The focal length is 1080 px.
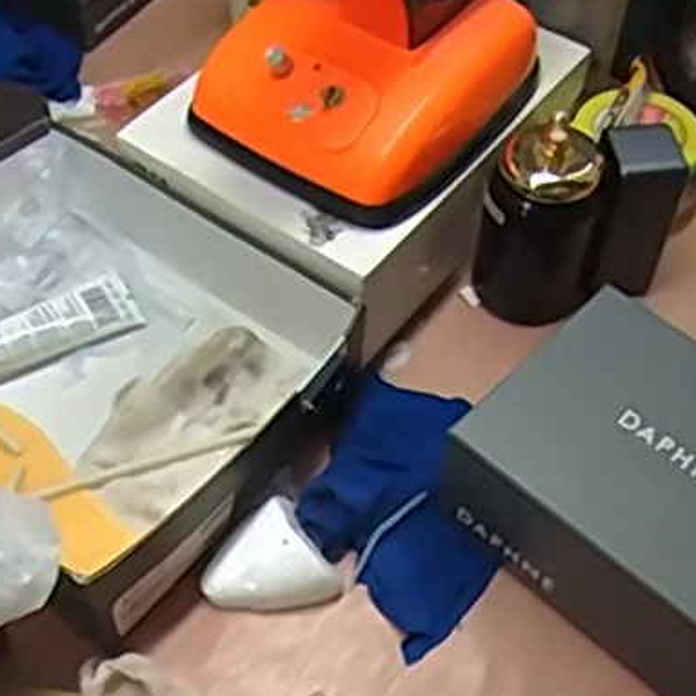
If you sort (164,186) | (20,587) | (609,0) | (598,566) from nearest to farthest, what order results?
1. (20,587)
2. (598,566)
3. (164,186)
4. (609,0)

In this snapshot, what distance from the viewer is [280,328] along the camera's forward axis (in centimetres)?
78.3

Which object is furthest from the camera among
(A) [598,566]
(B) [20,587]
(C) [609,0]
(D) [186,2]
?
(D) [186,2]

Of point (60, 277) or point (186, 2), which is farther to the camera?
point (186, 2)

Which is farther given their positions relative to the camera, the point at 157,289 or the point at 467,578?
the point at 157,289

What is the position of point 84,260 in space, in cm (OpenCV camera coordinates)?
(-20.6, -6.8, 83.1)

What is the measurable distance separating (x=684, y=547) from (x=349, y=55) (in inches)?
14.36

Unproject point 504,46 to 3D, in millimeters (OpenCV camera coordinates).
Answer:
(107, -208, 749)

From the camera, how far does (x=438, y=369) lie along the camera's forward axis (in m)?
0.797

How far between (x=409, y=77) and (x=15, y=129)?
0.977 ft

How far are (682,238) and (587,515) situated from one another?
34.8cm

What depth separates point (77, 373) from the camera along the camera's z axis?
0.768m

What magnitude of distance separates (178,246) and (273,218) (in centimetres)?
11.3

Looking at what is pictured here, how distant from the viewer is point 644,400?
0.641m

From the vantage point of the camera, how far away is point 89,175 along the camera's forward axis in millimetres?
800

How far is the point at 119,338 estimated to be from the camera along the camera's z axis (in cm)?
78.0

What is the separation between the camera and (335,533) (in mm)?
683

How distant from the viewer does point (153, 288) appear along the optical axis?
81.4 cm

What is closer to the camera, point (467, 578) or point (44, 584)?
point (44, 584)

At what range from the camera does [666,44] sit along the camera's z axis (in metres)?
0.873

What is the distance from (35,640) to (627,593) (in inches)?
13.62

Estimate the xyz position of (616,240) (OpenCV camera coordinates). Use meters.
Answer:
(0.189, -0.076, 0.774)
